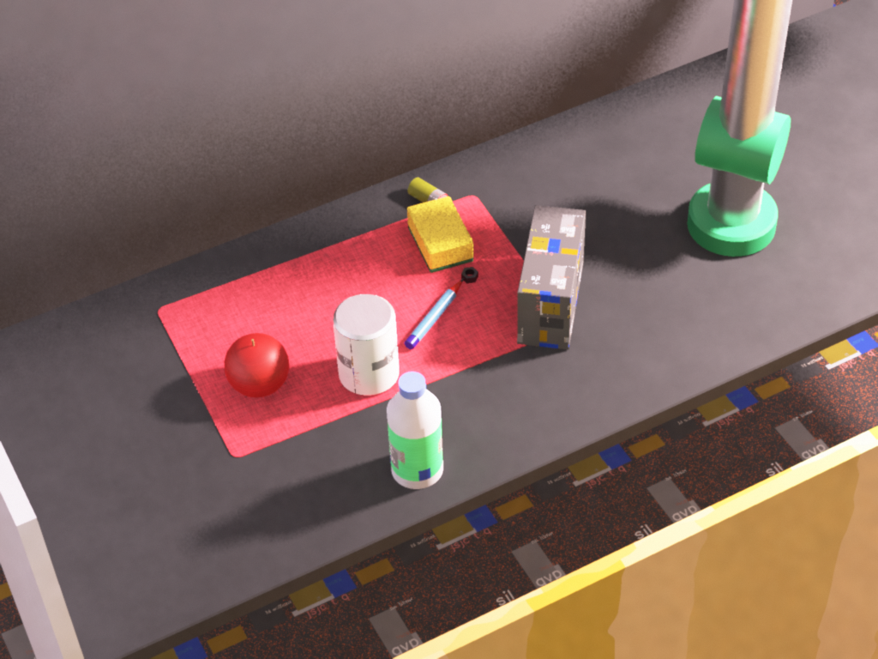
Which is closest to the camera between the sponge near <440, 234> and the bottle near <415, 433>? the bottle
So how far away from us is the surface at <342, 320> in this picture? around 209 centimetres
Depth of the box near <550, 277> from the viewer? around 214 centimetres
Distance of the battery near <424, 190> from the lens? around 235 centimetres
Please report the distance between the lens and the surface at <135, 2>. around 228 centimetres
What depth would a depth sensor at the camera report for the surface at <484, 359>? around 218 centimetres
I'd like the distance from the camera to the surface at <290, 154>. around 260 centimetres
